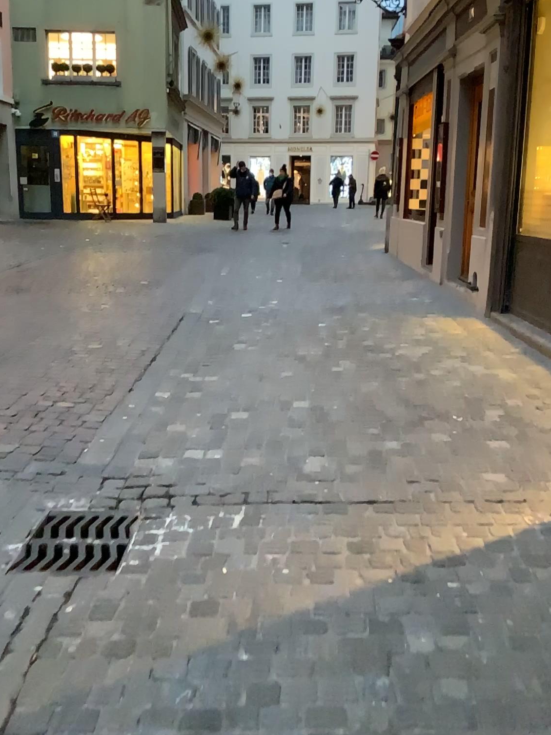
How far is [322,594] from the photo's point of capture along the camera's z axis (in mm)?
2419

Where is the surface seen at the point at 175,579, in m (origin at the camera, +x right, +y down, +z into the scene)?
(-0.32, 0.68, 2.52)

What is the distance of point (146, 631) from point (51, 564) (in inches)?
21.6

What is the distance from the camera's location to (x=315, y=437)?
388 centimetres

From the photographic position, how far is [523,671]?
2.05m

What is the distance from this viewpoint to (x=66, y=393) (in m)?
4.54

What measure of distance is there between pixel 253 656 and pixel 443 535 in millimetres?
975

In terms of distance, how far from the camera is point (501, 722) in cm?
186

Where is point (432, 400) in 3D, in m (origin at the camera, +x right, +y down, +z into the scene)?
(0.89, 0.19, 4.44)

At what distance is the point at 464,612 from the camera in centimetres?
231

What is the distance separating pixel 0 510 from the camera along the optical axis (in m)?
3.02

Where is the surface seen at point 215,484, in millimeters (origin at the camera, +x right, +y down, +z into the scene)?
(-252, 497, 3316)

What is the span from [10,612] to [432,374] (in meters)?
3.27

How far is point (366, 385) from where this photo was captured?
4.74 m

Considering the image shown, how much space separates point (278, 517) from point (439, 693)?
111 cm

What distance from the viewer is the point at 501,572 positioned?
2537mm
